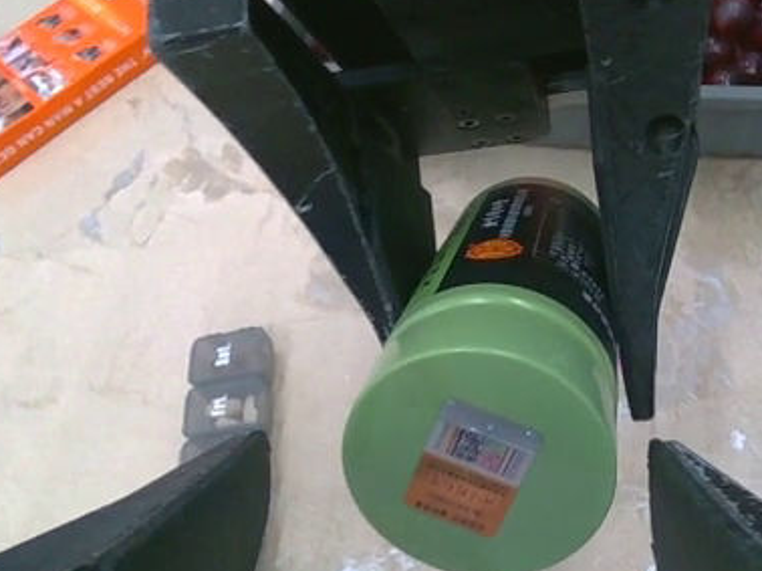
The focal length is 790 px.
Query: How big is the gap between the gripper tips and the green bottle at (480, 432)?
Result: 1.5 cm
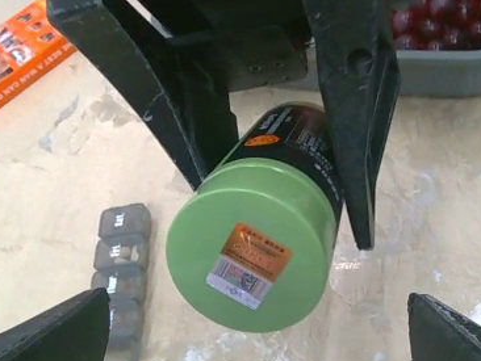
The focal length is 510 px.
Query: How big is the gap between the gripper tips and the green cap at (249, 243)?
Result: 1.9 cm
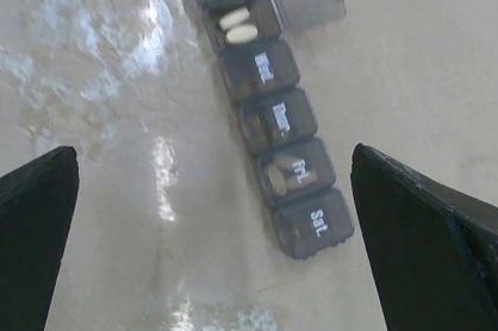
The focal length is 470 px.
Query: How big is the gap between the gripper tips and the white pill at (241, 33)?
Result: 13.2 cm
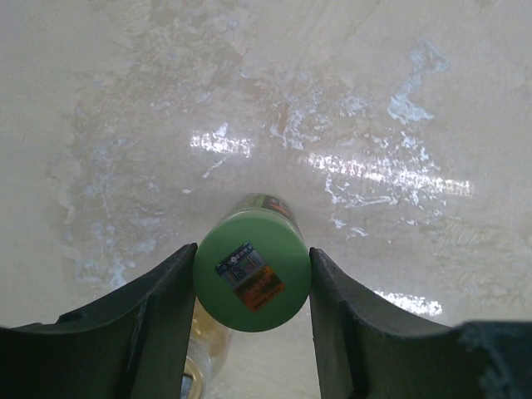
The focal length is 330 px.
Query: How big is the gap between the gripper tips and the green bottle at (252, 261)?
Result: 1.8 cm
